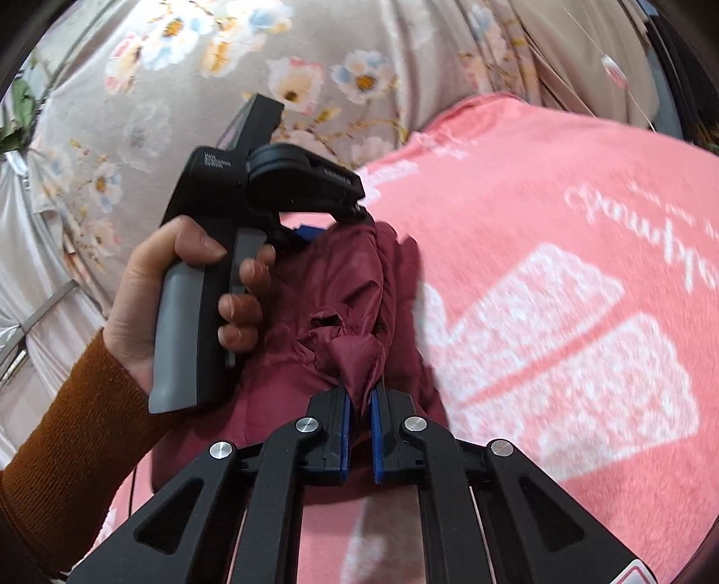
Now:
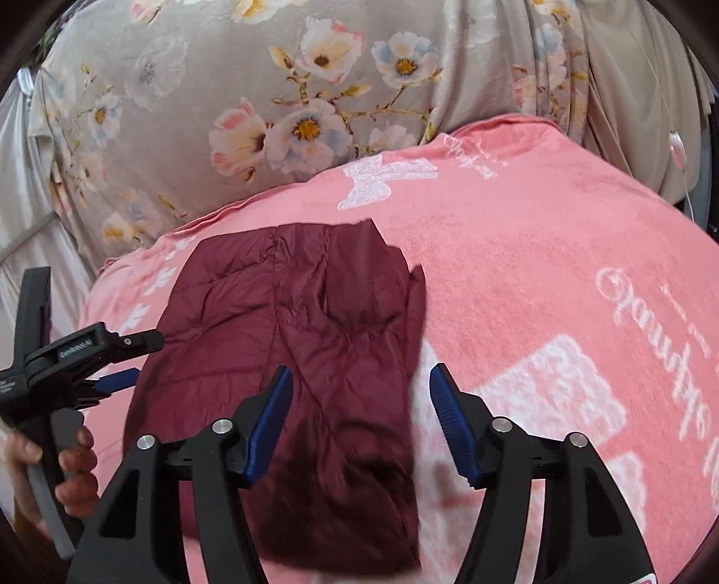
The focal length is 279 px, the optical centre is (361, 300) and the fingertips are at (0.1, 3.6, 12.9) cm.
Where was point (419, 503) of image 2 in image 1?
[447, 408]
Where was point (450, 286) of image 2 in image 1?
[440, 241]
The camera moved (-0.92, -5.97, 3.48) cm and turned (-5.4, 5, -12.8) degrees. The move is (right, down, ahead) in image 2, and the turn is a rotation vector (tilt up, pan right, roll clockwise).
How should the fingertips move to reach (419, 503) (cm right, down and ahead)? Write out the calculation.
Same point in image 1: (447, 408)
Lens distortion: too large to triangulate
Depth: about 12.7 cm
Right of the camera: about 3.3 cm
Down from the camera: about 11.7 cm
From the fingertips = (right, down, depth) - fingertips = (3.3, 11.7, 12.7) - (0.1, 3.6, 12.9) = (3.2, 8.1, -0.2) cm
If I closed now, would that point be between the fingertips? no
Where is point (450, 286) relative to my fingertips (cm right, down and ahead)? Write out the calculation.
Same point in image 1: (440, 241)
Lens distortion: small
With the camera's turn undone = (440, 241) rotated by (5.4, -5, 12.8) degrees = (430, 231)
Shift in y = 231 - 286 = -55 px
Pixels from centre = 231 - 300 = -69 px
Depth = (focal length * move down - pixels from centre * move ahead) / shift = (279 * (-5.97) - (-69) * 3.48) / (-55) = (-1665.63 - (-240.12)) / (-55) = -1425.51 / (-55) = 25.9 cm
Right of the camera: about 8.6 cm
Down from the camera: about -1.4 cm
From the fingertips = (right, down, depth) - fingertips = (8.6, -1.4, 25.9) - (0.1, 3.6, 12.9) = (8.5, -5.0, 13.0) cm
If I closed now, would that point be between the fingertips? no
